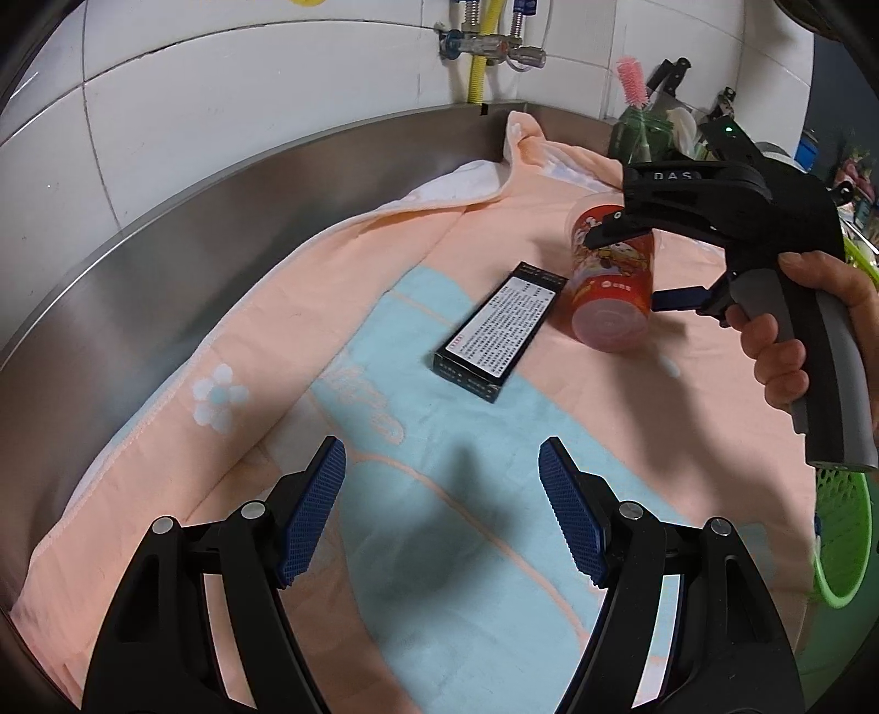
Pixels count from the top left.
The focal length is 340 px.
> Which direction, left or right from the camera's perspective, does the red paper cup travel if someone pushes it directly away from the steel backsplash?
Right
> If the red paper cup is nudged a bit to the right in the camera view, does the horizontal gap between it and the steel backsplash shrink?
No
